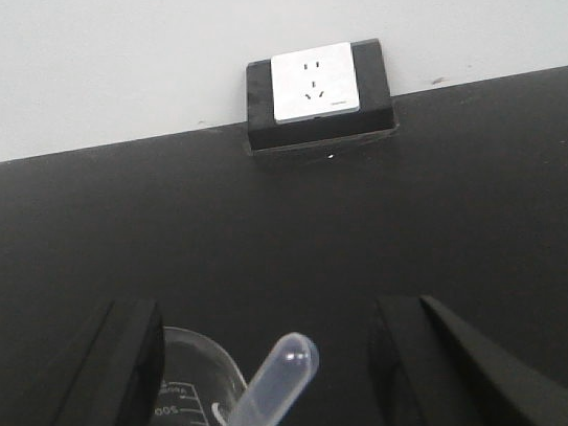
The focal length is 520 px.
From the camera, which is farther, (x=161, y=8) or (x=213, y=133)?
(x=213, y=133)

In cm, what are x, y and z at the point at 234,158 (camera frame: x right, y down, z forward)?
(-5.2, -5.8, 54.2)

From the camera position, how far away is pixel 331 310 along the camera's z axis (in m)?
0.321

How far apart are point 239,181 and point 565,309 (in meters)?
0.301

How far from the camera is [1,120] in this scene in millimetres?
638

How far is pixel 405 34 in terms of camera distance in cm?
55.5

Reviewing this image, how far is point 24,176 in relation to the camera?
617 mm

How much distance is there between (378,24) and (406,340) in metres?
0.512

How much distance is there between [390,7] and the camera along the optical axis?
1.776ft

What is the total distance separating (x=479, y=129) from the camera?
483 mm

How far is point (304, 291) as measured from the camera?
1.125 feet

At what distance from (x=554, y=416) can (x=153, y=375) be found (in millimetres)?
72

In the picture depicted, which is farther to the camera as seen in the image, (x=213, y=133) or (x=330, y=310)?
(x=213, y=133)

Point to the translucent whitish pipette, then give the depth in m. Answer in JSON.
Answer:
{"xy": [266, 402], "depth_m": 0.139}

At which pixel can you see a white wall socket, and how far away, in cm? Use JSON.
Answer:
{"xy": [317, 83], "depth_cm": 53.4}

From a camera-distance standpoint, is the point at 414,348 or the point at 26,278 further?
the point at 26,278

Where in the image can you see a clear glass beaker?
[187, 393]

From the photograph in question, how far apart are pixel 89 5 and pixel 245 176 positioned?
10.48 inches

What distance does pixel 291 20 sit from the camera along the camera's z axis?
1.814 feet

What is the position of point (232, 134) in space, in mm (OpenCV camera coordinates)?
(-60, -92, 600)
